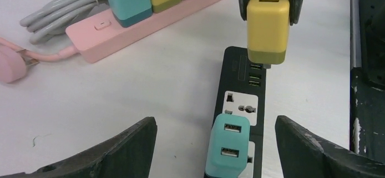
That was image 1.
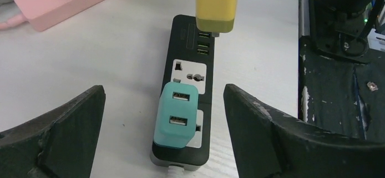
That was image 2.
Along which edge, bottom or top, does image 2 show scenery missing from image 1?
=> bottom
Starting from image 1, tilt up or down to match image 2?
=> down
